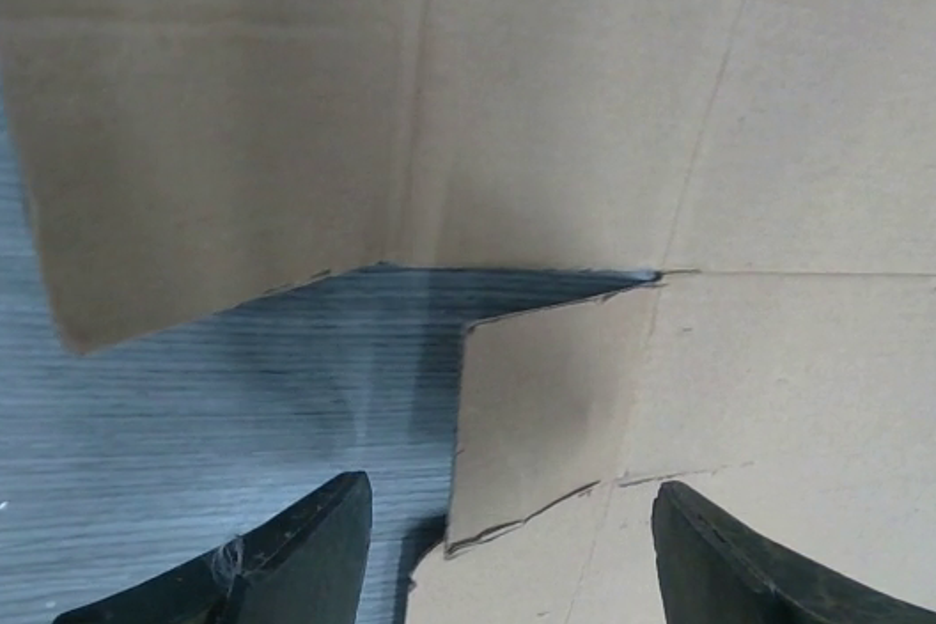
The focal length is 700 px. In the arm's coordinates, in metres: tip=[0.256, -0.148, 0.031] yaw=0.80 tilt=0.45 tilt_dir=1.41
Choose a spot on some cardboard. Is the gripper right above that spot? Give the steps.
Cardboard: pixel (839, 162)
Spot straight below the gripper: (474, 428)
Error right in the picture ≈ 0.088 m
Error up in the picture ≈ 0.055 m
Picture right, in the arm's axes = (cos(yaw), sin(yaw)) = (cos(0.80), sin(0.80)) = (0.697, 0.717)
Picture up, in the arm's axes = (-sin(yaw), cos(yaw)) = (-0.717, 0.697)
Move = error right × picture right + error up × picture up = 0.088 × (0.697, 0.717) + 0.055 × (-0.717, 0.697) = (0.022, 0.101) m
Target = tip + move = (0.256, -0.148) + (0.022, 0.101) = (0.278, -0.047) m
Distance to move = √(0.022² + 0.101²) = 0.103 m
Lined up (within 0.02 m)? 0.103 ≥ 0.02, so no
